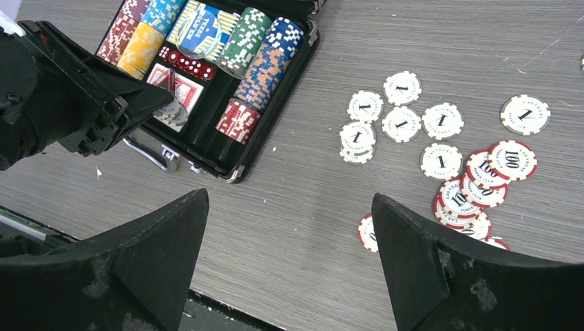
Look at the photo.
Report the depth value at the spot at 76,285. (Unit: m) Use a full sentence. The spot at 76,285 lies at roughly 0.061 m from the camera.
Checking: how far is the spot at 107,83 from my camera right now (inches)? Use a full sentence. The spot at 107,83 lies at roughly 10.5 in from the camera.
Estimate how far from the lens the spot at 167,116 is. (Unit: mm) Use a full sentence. From the lens, the spot at 167,116 is about 362 mm away.
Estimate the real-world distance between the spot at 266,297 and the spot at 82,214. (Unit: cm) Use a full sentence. The straight-line distance between the spot at 266,297 and the spot at 82,214 is 30.8 cm.
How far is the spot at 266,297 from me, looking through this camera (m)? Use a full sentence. The range from the camera to the spot at 266,297 is 0.333 m.
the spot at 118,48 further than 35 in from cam no
